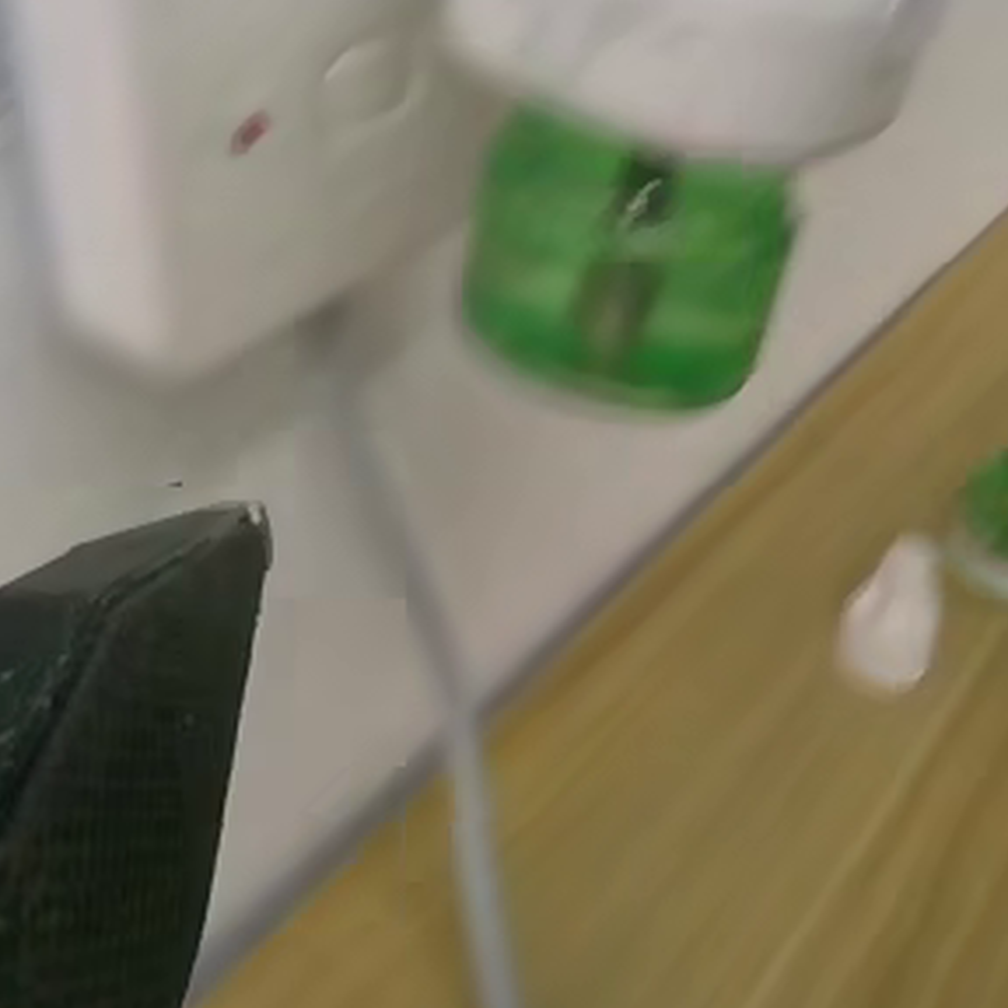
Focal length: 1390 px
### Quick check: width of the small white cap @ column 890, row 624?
I'd put it at 2.6 centimeters.

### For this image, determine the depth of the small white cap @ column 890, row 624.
It's about 39.1 centimeters away.

